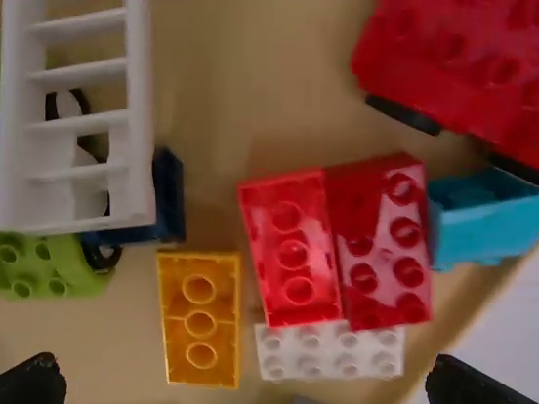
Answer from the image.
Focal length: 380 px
Input: Considering only width, is the orange-yellow brick seen at (199, 321) too wide to pass between fingers opened to 2.1 centimeters? (Y/N)
Output: Y
Input: The white brick seen at (329, 351) stays put; if you carried the orange-yellow brick seen at (199, 321) there, would you move it right or left across the image?
Output: Right
